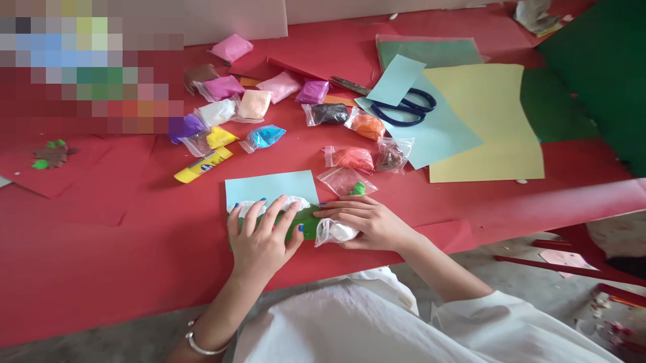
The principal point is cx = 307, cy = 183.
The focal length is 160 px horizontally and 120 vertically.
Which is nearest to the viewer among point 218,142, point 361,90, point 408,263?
point 408,263

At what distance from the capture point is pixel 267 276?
0.212 metres

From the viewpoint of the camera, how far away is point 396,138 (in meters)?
0.281

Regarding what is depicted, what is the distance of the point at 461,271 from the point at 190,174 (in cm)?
43.7

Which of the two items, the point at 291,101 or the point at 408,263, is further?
the point at 291,101

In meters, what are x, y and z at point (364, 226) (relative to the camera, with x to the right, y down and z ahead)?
(0.072, 0.072, 0.207)

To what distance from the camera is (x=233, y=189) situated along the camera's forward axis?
27.2 cm

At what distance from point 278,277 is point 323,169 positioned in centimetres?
23.5

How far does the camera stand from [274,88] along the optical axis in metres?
0.289

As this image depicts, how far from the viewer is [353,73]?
12.49 inches

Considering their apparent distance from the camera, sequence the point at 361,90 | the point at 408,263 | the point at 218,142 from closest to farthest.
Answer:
the point at 408,263
the point at 218,142
the point at 361,90

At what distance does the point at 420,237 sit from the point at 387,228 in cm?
6.1

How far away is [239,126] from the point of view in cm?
29.9

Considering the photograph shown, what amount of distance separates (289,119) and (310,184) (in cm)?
16.3

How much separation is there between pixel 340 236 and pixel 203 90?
383 mm

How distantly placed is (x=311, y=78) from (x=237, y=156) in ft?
0.740

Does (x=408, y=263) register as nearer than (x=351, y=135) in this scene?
Yes

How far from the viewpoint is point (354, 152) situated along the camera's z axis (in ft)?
0.864

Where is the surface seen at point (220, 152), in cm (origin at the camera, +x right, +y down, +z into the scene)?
(-14.1, -6.6, 26.6)

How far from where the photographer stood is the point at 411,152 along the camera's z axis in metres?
0.282

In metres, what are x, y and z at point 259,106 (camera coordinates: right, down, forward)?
(-0.083, -0.179, 0.285)

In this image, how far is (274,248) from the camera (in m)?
0.206

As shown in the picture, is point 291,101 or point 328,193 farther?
point 291,101
